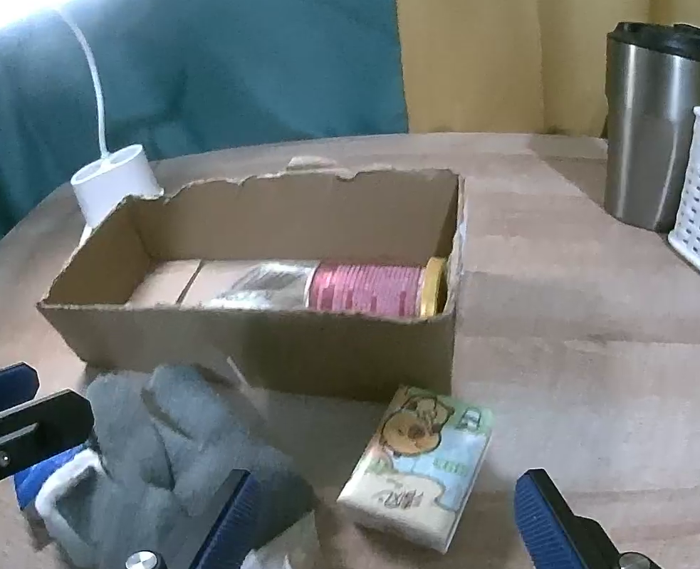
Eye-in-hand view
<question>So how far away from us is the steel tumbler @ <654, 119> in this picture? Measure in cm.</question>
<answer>24.8cm</answer>
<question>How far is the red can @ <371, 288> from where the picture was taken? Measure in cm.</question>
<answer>19.8cm</answer>
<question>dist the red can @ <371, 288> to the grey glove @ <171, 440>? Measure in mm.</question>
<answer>114mm</answer>
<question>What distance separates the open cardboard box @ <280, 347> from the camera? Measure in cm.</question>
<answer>20.2cm</answer>
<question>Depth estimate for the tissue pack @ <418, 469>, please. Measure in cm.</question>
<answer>15.9cm</answer>
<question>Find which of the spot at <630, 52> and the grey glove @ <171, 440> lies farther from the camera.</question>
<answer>the spot at <630, 52></answer>
